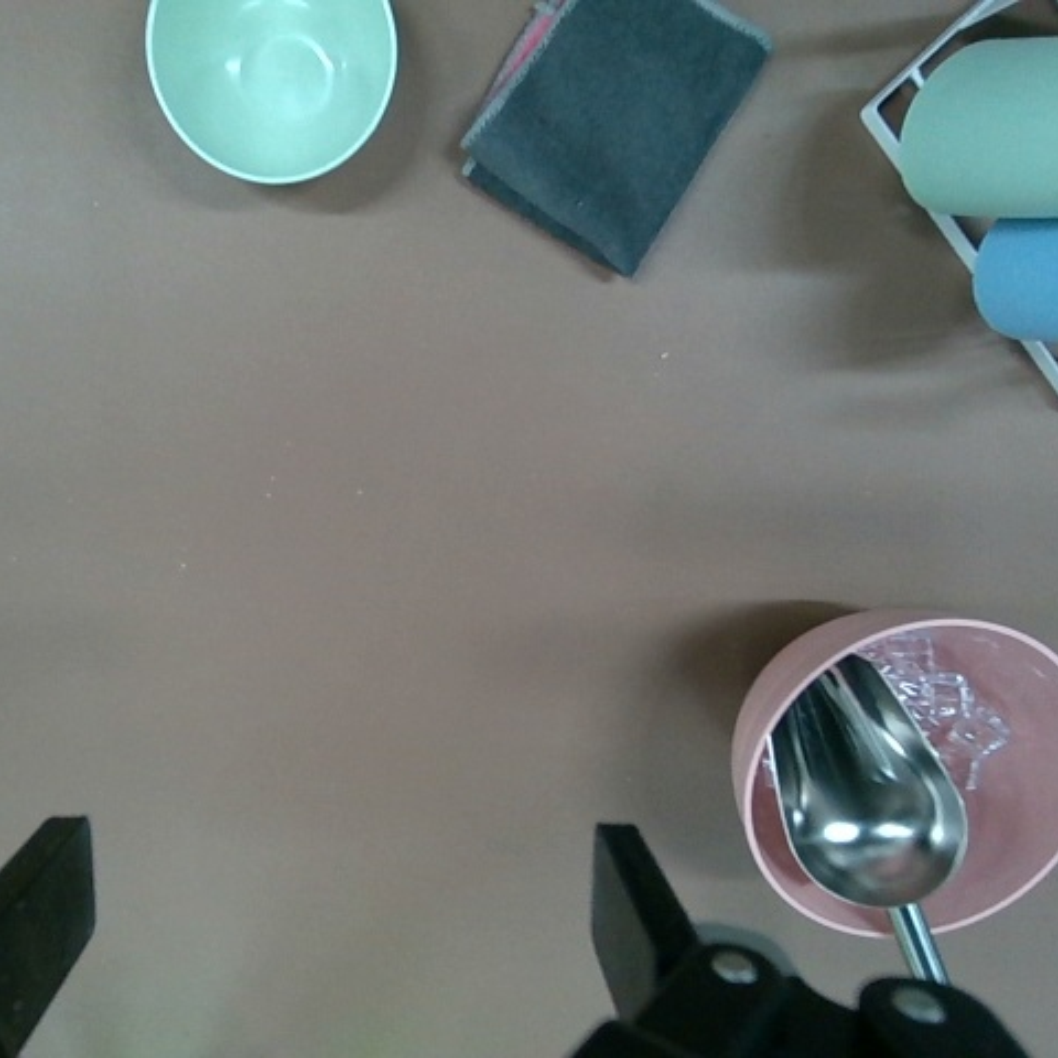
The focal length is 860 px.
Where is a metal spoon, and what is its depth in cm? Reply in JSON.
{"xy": [867, 803], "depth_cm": 49.1}
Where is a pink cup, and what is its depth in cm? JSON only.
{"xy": [1032, 812], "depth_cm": 50.4}
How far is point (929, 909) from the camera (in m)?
0.50
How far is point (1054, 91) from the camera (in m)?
0.36
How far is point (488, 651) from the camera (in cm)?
54.5
